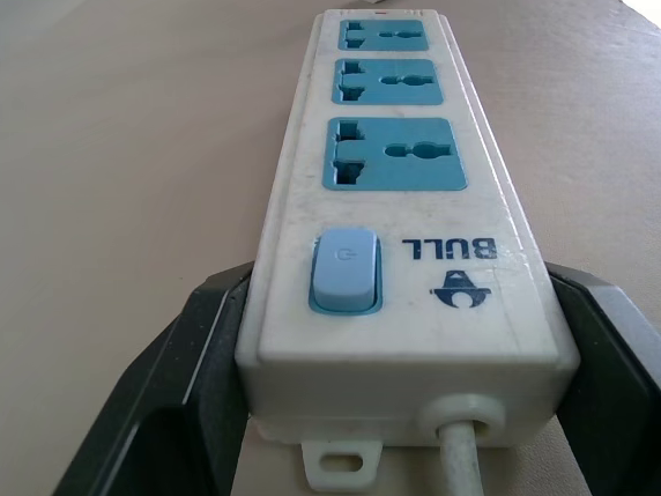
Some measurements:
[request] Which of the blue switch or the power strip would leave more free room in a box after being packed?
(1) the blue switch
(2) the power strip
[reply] 1
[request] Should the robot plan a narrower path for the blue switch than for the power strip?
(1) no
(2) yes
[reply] 2
